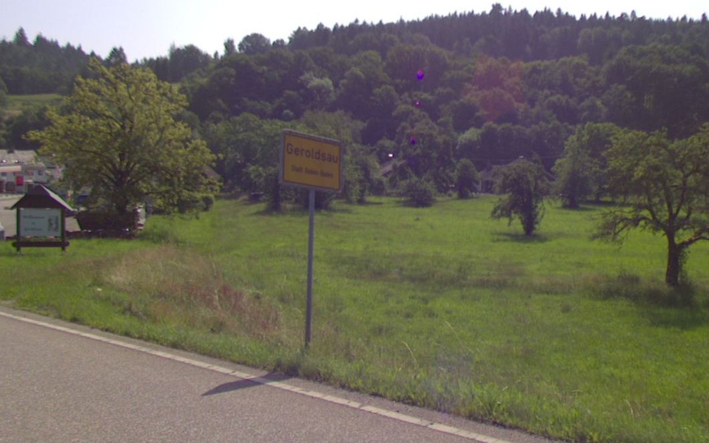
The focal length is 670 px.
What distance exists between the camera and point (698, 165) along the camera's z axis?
26.4 m

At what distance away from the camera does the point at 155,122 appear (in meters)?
40.5

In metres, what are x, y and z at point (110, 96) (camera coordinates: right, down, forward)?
(-15.33, -7.63, 43.05)

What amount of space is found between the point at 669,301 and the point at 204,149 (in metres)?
28.2

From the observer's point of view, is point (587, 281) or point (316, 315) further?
point (587, 281)

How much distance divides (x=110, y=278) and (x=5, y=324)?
505 centimetres

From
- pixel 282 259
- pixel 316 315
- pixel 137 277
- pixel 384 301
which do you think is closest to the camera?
pixel 137 277

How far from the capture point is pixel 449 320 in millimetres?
20933

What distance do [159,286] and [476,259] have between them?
25115mm

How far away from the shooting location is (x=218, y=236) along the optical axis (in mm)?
47441

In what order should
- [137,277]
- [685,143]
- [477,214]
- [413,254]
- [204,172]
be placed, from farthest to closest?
1. [477,214]
2. [204,172]
3. [413,254]
4. [685,143]
5. [137,277]

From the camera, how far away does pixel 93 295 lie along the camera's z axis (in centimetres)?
1236

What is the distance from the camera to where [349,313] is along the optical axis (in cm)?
2210

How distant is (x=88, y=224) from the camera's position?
43.7 m

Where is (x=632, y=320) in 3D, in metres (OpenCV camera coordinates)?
(9.01, 3.10, 21.21)

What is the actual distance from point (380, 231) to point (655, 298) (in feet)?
95.9

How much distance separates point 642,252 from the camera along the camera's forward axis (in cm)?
3947

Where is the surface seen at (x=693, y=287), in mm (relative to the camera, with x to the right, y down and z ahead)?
(13465, 2581, 25821)

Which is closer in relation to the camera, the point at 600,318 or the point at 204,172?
the point at 600,318

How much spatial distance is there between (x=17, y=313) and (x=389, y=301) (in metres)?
14.6

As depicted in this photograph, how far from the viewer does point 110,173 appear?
42608 millimetres

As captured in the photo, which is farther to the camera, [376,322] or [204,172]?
[204,172]

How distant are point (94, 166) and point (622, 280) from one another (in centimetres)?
2959
